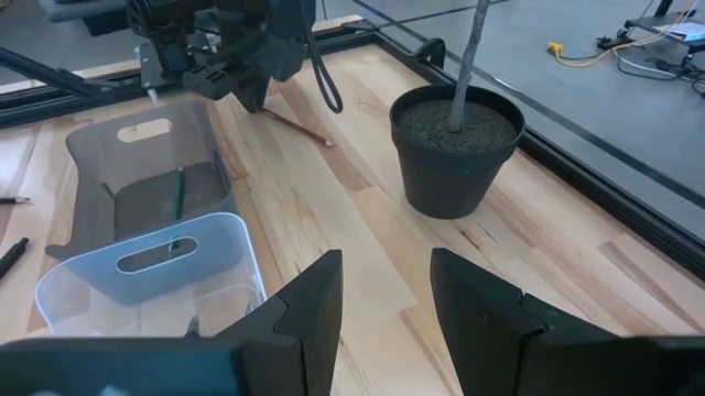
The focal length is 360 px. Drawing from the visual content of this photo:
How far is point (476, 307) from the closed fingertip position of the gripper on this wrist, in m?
0.037

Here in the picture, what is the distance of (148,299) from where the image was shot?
0.312 m

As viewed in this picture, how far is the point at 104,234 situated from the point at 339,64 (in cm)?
46.4

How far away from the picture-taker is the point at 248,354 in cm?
3.6

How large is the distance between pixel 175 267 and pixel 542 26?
3.651 meters

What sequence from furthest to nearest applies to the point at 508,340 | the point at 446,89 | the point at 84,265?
the point at 446,89 → the point at 84,265 → the point at 508,340

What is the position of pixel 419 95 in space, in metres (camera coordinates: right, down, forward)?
(0.068, -0.108, 0.368)

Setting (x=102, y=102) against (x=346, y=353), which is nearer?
(x=346, y=353)

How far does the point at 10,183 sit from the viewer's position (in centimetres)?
44.6

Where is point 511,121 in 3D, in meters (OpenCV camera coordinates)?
(0.150, -0.074, 0.338)

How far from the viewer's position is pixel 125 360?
0.035 m

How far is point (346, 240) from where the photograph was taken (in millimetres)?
356

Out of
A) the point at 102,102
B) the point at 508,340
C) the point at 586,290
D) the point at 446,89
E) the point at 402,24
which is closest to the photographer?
the point at 508,340

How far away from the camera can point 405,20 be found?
11.006 feet

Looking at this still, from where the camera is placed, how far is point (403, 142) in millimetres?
321

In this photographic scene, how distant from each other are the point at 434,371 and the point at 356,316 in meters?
0.073

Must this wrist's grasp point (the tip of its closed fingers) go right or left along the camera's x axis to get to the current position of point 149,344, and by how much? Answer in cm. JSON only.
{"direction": "left", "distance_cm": 3.1}

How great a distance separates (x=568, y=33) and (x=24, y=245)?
3.633 metres

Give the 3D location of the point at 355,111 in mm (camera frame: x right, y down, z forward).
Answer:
(3, -131, 532)

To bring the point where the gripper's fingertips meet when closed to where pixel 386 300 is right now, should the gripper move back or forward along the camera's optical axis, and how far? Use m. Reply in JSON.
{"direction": "forward", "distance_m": 0.197}

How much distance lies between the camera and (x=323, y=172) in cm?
43.3

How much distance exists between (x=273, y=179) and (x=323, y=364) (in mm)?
368

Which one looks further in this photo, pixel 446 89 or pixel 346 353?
pixel 446 89

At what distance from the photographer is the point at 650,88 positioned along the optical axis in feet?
7.451

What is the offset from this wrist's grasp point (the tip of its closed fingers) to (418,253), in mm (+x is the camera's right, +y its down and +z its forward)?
(51, 33, 231)

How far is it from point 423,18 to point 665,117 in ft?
7.103

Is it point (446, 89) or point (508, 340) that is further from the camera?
point (446, 89)
